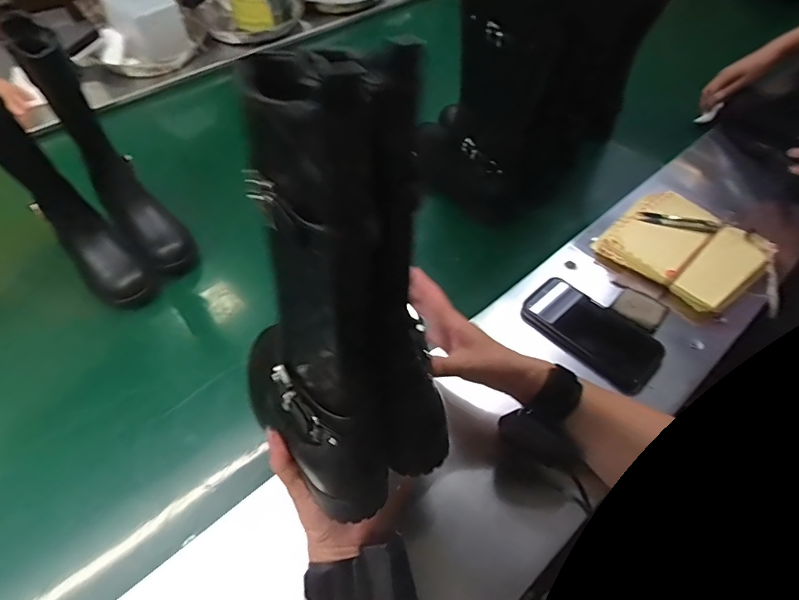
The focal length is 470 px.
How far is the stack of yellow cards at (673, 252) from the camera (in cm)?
69.0
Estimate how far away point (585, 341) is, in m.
0.595
